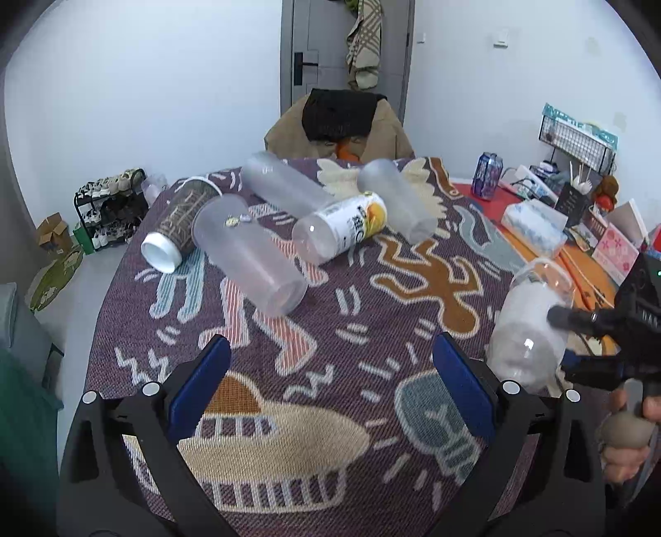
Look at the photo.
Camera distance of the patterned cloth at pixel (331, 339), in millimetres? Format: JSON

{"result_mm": 255}

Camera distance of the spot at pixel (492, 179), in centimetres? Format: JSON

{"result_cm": 50.0}

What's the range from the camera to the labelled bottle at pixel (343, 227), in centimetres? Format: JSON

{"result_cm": 31.1}

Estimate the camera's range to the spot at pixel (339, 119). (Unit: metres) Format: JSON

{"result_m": 0.886}

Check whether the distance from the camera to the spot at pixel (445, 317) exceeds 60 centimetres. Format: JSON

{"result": false}

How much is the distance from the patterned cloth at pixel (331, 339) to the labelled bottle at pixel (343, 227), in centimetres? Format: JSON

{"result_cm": 13.6}

